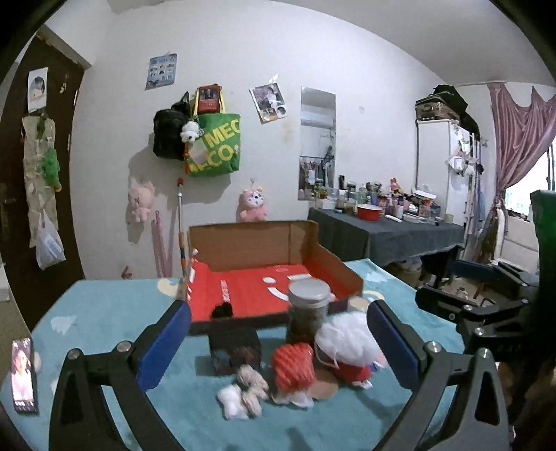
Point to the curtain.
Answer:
(518, 139)

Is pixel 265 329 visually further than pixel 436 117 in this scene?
No

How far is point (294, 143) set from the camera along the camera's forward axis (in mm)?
1372

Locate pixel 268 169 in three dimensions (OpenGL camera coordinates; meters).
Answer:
(-0.069, 0.482, -1.381)

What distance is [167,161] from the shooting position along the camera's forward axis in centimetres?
116.5

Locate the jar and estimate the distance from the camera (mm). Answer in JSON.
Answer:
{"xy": [308, 309], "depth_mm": 260}

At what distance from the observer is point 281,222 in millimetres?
594

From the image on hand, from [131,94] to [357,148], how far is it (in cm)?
174.9

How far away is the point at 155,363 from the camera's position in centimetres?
6.5

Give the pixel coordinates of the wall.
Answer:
(365, 52)

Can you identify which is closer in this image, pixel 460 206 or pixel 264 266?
pixel 264 266

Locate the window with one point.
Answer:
(525,201)

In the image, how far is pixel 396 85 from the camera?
4.696 feet

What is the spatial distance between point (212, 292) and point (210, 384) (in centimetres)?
25.3

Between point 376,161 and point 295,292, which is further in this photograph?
point 376,161

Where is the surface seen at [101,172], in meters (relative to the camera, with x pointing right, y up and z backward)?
(-1.208, 0.467, -1.023)

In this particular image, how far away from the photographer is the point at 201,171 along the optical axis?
1.122m

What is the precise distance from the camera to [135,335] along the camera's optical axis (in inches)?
11.85

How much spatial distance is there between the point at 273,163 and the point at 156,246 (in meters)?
0.990

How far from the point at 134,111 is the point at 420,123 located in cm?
247.9

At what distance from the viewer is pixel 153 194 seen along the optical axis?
119.7cm
